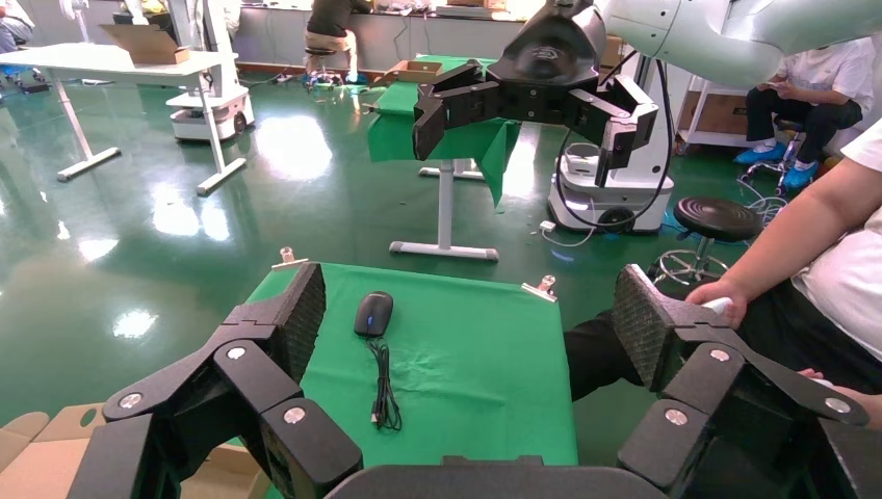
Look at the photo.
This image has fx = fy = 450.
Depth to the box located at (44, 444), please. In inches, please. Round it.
approx. 22 inches
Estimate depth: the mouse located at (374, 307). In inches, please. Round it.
approx. 31 inches
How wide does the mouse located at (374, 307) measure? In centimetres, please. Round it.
approx. 6 centimetres
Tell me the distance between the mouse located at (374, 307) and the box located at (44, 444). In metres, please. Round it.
approx. 0.47 metres
